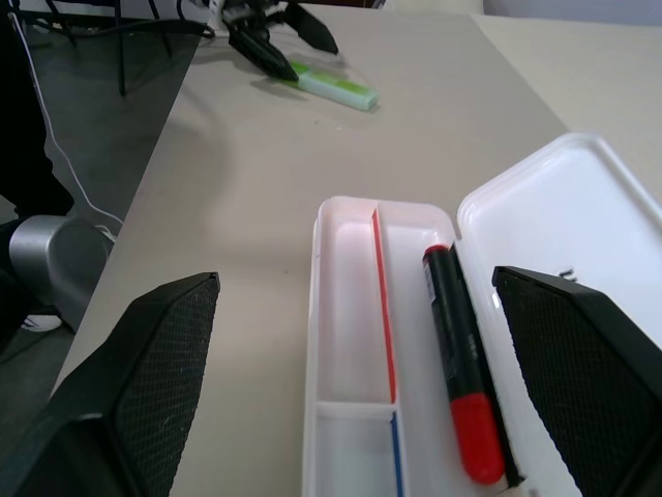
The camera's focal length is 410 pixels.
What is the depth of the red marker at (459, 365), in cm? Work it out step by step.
Physical size ≈ 1.7 cm
Edge pixels: (444, 369), (477, 361)
Size in pixels = sqrt((477 - 444)^2 + (369 - 361)^2) = 34 px
Distance from the camera = focal length * physical size / size in pixels = 410 * 1.7 / 34 = 20.5 cm
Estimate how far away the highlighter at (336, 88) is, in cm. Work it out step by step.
Physical size ≈ 8.4 cm
Edge pixels: (297, 75), (376, 102)
Size in pixels = sqrt((376 - 297)^2 + (102 - 75)^2) = 83 px
Distance from the camera = focal length * physical size / size in pixels = 410 * 8.4 / 83 = 41.5 cm
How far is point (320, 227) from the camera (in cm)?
26.4
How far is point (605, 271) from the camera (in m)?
0.200
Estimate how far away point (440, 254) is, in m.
0.248
